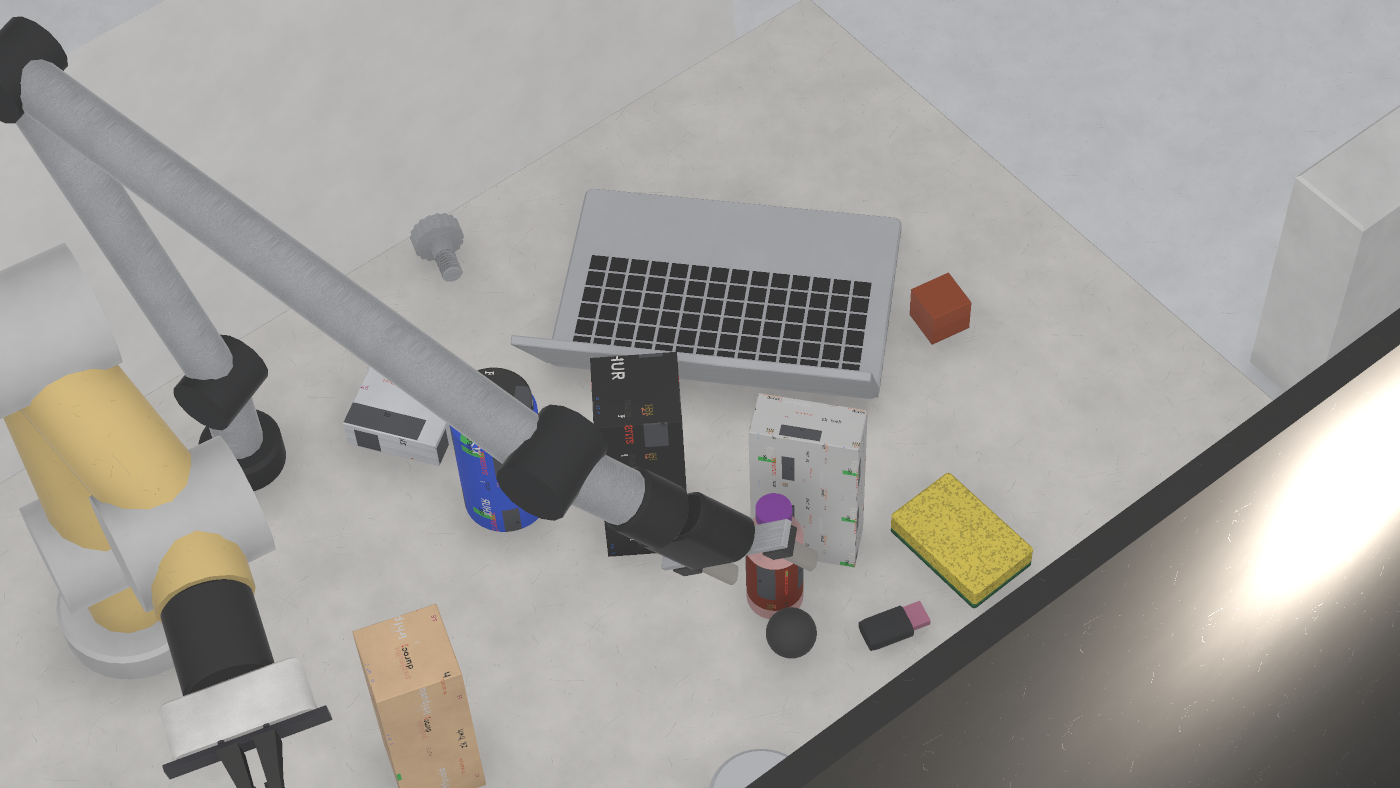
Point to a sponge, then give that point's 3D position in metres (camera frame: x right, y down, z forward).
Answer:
(961,540), at (0.223, 0.125, 2.159)

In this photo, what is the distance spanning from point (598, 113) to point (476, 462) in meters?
0.70

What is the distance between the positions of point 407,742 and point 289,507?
342 millimetres

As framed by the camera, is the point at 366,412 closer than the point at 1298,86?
Yes

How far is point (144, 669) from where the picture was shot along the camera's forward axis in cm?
212.1

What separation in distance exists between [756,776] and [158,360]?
830 mm

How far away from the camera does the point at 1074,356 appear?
2.30 meters

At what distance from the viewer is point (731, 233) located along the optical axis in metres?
2.38

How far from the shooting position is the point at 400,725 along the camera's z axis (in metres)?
1.94

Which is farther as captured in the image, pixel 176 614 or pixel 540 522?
pixel 540 522

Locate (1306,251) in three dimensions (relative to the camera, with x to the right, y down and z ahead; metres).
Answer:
(0.743, -0.175, 3.100)

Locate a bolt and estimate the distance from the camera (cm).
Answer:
[439,243], 235.8 cm

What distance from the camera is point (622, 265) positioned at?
2.36m

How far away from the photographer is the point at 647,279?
2353 mm

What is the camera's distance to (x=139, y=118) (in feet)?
7.45

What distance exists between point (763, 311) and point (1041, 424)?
27.6 cm

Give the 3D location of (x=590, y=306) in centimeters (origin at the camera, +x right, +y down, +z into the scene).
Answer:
(-10.1, -8.1, 233.5)

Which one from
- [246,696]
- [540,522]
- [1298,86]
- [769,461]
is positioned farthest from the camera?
[1298,86]

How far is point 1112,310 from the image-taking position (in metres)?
2.33
